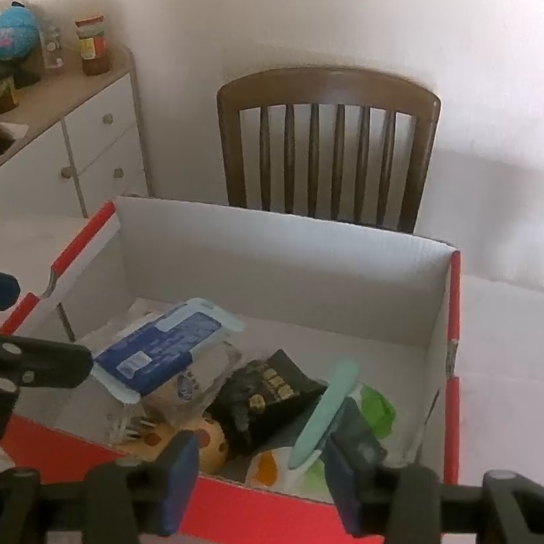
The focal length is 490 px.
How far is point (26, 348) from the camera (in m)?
0.165
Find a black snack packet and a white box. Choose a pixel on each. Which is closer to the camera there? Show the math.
Black snack packet: at (265, 393), depth ≈ 30.7 cm
White box: at (324, 291), depth ≈ 39.1 cm
Compare the depths: 30.7 < 39.1
Closer to the camera: black snack packet
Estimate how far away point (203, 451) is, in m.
0.293
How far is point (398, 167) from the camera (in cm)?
101.7
